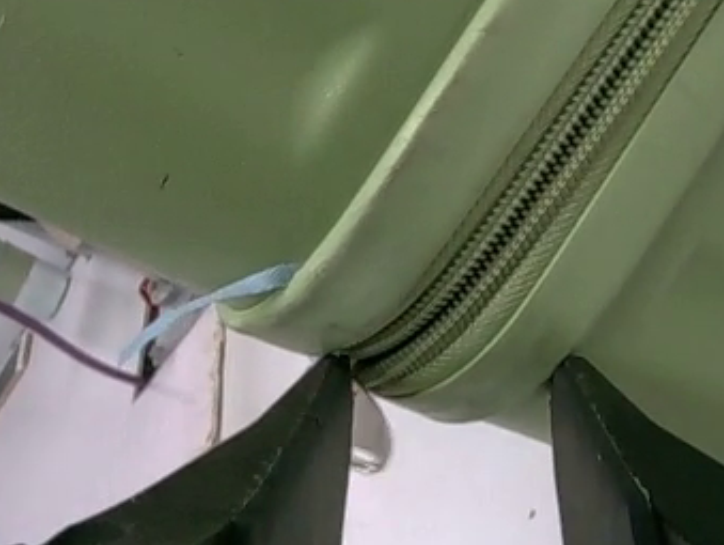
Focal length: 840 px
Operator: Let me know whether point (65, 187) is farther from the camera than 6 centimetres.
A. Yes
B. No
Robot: A. Yes
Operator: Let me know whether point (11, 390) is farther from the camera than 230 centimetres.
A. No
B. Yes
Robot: A. No
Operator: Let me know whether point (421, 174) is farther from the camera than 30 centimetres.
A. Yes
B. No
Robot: B. No
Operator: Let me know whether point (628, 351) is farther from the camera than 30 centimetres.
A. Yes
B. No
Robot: B. No
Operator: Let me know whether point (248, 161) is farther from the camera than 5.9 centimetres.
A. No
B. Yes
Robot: B. Yes
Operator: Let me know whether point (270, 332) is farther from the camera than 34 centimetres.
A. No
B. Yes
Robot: A. No
